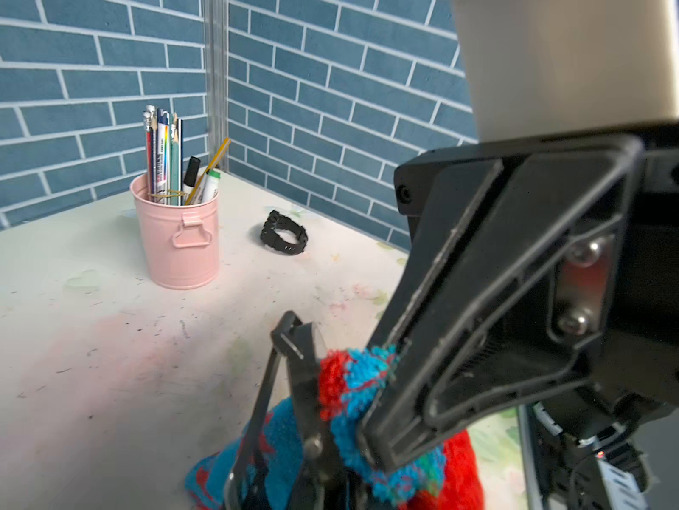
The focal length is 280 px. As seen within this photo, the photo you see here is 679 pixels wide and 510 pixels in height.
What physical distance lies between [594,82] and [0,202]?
2.061 feet

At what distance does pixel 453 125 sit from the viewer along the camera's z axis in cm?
53.3

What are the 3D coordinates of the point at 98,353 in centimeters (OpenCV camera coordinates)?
(-24.6, 9.4, 28.3)

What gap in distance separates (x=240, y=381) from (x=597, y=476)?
0.410 metres

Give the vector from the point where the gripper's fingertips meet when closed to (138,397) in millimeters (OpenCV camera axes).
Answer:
(-190, 70, 169)

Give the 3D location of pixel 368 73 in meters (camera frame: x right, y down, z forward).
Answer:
(0.054, -0.313, 0.551)

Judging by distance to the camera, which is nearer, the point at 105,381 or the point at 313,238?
the point at 105,381

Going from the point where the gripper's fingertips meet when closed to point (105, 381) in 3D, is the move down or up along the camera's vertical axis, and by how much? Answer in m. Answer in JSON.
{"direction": "down", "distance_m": 0.057}

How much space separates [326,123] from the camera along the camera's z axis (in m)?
0.619

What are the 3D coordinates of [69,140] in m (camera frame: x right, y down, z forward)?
(-0.418, -0.165, 0.450)

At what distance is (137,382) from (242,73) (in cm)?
61.0

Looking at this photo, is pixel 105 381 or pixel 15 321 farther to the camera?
pixel 15 321

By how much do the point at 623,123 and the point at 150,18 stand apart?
0.669 metres

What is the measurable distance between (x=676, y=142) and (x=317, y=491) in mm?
115

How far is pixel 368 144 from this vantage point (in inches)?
23.78

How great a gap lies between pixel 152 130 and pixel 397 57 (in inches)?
16.37

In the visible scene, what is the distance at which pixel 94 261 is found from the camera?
37.3 cm

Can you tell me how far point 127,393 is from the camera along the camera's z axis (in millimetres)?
261

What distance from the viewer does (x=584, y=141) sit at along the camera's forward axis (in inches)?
2.91

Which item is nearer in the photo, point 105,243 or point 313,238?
point 105,243

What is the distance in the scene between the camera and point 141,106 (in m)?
0.534

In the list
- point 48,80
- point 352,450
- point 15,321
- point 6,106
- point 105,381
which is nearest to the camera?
point 352,450

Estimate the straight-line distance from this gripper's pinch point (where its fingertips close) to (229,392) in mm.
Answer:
237

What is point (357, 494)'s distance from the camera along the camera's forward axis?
0.215ft

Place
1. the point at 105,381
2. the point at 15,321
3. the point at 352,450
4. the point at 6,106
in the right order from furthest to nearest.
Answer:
the point at 6,106 > the point at 15,321 > the point at 105,381 > the point at 352,450

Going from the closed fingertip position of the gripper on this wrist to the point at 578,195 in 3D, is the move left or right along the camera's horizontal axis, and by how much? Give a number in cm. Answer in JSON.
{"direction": "right", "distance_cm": 5.4}

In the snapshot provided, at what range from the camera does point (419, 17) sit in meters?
0.487
